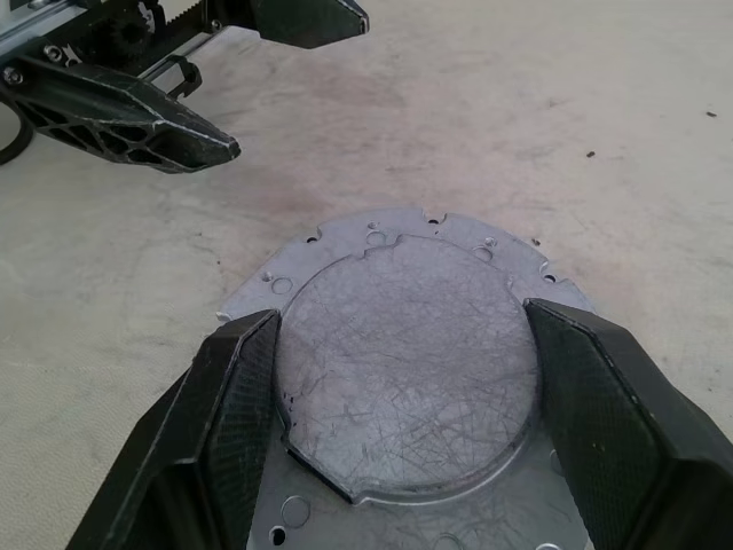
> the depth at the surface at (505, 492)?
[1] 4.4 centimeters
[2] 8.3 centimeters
[2]
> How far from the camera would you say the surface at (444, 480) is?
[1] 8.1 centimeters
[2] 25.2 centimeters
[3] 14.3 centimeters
[1]
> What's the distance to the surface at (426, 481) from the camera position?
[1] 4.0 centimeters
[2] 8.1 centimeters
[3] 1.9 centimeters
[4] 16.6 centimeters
[2]
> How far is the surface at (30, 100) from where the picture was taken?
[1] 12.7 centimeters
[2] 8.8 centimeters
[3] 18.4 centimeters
[1]
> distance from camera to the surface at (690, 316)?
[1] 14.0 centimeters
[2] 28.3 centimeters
[1]
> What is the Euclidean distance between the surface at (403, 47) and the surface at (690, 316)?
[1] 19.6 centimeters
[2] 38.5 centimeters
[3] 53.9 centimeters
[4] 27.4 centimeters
[1]
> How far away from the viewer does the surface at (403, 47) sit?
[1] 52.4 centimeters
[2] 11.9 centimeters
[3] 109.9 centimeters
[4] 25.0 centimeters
[4]
